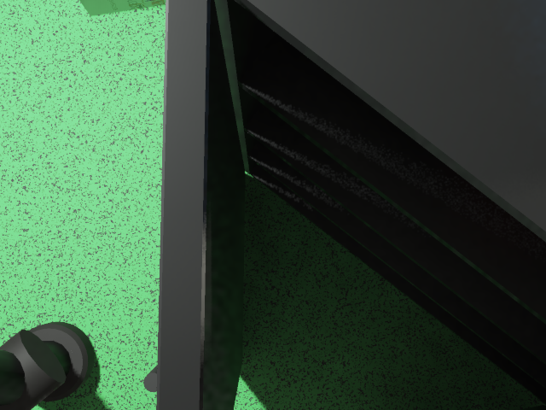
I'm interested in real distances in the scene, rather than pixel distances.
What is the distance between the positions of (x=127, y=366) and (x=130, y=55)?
31.0 centimetres

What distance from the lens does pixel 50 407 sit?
0.751 m

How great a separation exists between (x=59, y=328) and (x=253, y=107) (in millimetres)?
358

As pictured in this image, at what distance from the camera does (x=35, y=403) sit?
2.014 ft

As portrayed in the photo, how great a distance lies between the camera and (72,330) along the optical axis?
0.726 m

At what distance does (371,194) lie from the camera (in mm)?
499

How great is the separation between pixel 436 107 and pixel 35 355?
18.19 inches

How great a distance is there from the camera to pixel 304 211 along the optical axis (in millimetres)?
758

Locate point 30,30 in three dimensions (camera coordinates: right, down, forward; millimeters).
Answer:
(-244, -176, 778)

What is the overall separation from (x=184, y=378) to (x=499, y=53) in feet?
0.463

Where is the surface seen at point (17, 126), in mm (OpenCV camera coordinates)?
(-255, -78, 771)

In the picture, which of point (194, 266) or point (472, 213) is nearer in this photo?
point (194, 266)

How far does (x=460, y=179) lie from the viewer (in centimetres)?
36.9

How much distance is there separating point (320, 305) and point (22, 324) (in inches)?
11.53

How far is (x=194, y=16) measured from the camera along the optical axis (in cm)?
24.0

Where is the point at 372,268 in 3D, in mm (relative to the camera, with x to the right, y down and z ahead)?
(99, 63, 757)

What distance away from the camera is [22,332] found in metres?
0.619

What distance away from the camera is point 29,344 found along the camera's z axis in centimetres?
61.3

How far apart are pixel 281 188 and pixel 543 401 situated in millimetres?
333

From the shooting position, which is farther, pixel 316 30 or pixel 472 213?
pixel 472 213
